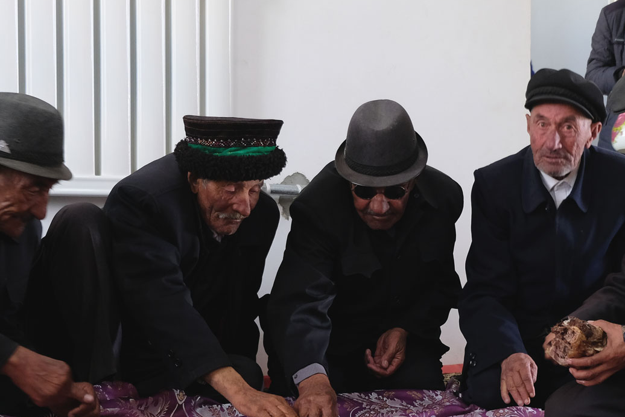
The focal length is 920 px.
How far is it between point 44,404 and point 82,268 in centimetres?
55

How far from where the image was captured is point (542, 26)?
22.1 feet

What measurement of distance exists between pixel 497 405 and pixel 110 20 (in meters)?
2.25

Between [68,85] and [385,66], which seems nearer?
[68,85]

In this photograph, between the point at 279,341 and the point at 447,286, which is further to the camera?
the point at 447,286

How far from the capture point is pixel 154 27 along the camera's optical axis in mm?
4007

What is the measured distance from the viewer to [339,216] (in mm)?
3304

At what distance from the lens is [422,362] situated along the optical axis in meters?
3.43

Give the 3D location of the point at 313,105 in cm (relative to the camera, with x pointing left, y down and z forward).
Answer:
(0, -50, 443)

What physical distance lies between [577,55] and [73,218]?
195 inches

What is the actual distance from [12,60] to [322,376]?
6.45ft

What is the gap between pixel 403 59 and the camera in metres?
4.63

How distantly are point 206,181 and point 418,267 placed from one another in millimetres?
961

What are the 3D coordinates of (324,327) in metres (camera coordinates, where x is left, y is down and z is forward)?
(-0.04, 0.38, 2.97)

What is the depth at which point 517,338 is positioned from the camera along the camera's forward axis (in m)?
3.12

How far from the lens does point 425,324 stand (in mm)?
3504

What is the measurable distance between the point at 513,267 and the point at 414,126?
1.53 m

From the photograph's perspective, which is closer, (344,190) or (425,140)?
(344,190)

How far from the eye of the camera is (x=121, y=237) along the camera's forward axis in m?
2.89

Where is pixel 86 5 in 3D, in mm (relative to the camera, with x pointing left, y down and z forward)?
(956, -858, 3875)

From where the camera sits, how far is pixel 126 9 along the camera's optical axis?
394cm

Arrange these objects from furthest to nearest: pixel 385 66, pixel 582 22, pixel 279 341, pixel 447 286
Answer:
pixel 582 22
pixel 385 66
pixel 447 286
pixel 279 341

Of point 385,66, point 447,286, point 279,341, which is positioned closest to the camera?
point 279,341
